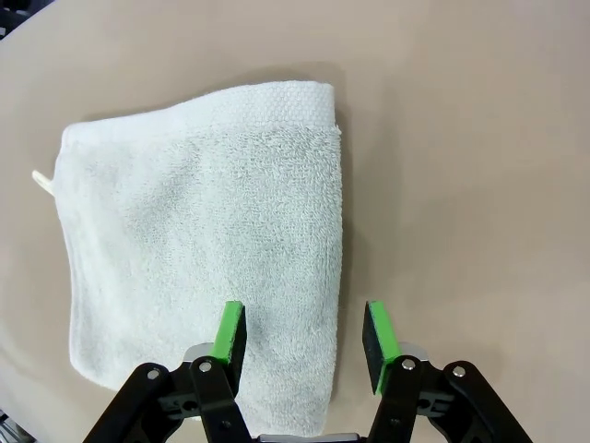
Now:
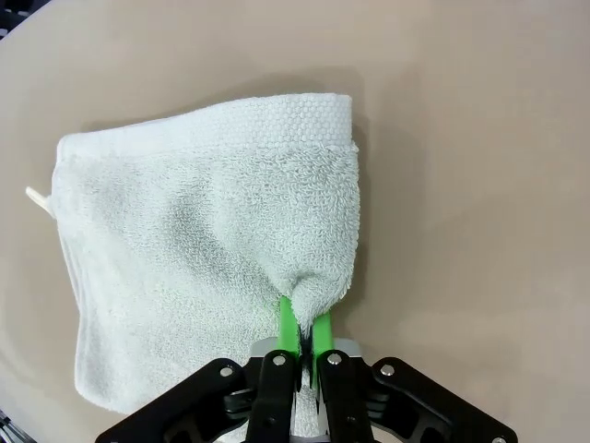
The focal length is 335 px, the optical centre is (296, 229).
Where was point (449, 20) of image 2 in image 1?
[427, 17]
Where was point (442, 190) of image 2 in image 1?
[421, 174]
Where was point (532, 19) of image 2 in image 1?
[507, 15]
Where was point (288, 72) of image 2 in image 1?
[277, 66]
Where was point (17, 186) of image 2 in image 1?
[19, 173]
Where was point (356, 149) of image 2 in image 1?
[337, 131]
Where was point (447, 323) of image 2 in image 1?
[428, 303]
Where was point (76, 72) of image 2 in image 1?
[78, 66]
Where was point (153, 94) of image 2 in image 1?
[151, 87]
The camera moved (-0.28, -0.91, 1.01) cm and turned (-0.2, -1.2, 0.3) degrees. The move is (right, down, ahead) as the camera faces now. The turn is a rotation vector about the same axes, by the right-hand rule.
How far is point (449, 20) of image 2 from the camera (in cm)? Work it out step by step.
In image 1: (427, 17)
Lens distortion: too large to triangulate
Depth: about 11.6 cm
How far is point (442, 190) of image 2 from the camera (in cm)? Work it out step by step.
In image 1: (421, 174)
Lens distortion: too large to triangulate
Depth: about 13.5 cm
